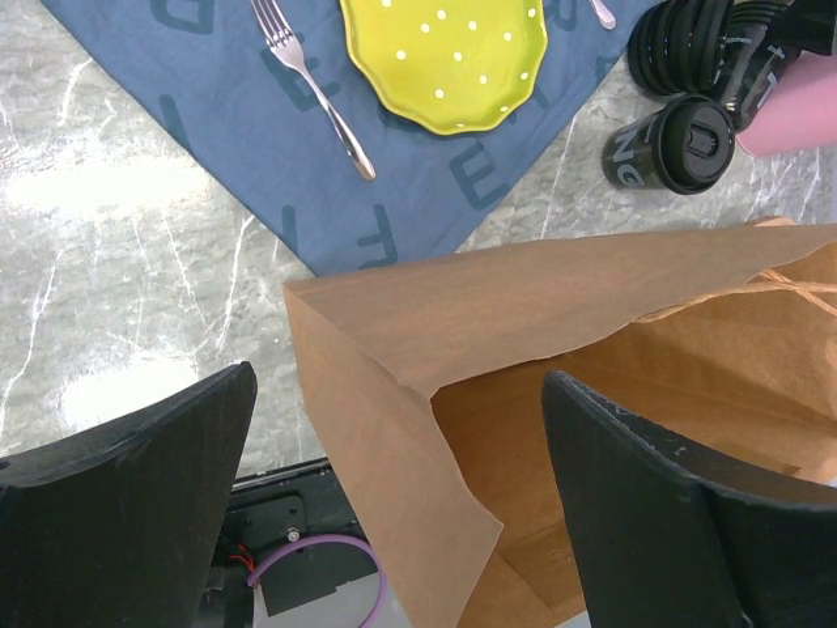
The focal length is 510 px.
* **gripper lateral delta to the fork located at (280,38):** 11.0 centimeters to the left
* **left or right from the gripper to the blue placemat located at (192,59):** left
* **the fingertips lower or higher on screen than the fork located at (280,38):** lower
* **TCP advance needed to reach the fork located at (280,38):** 35.5 centimeters
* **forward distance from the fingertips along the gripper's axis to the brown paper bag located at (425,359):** 3.6 centimeters
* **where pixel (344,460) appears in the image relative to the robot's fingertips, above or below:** below
